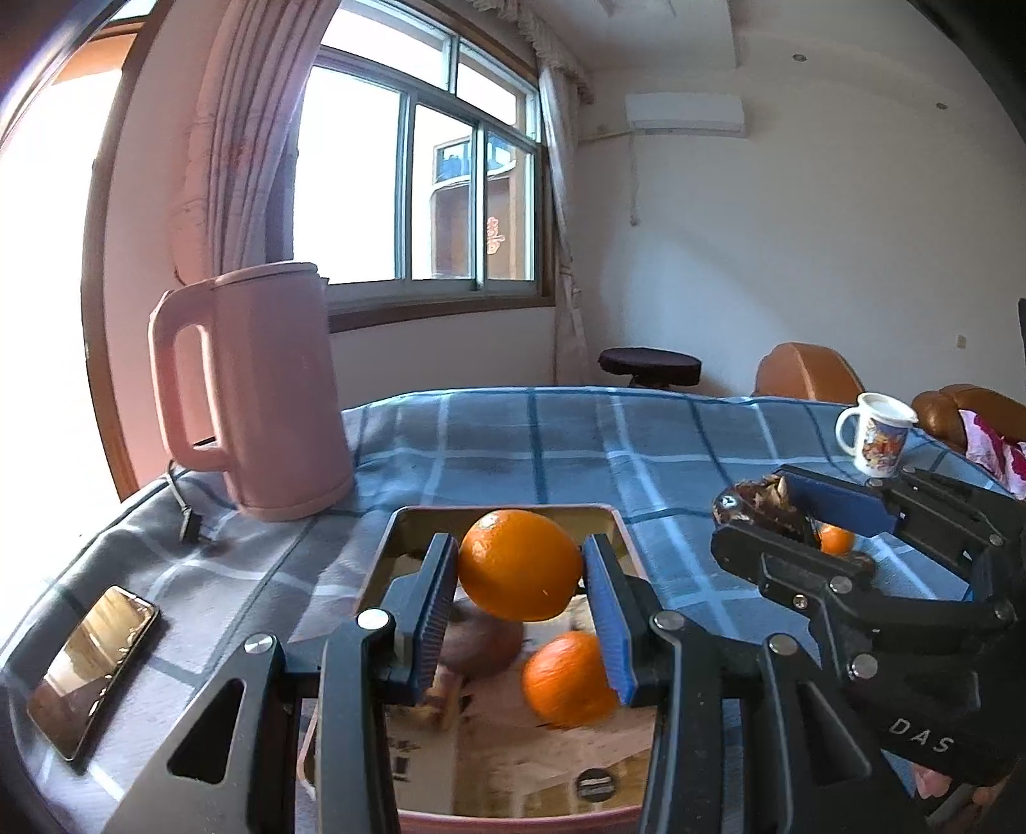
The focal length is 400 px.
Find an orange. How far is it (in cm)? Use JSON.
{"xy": [521, 568], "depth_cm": 10.8}
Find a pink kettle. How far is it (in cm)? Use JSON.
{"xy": [283, 455], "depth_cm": 30.6}
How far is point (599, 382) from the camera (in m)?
2.650
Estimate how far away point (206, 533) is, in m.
0.274
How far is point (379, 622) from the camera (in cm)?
7.4
